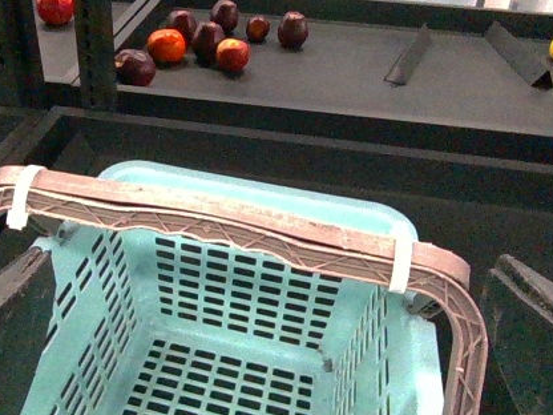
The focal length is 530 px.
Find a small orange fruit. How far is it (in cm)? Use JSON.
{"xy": [168, 47], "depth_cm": 122.8}
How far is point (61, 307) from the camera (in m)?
0.405
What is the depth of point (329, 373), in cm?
53.1
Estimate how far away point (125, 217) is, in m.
0.274
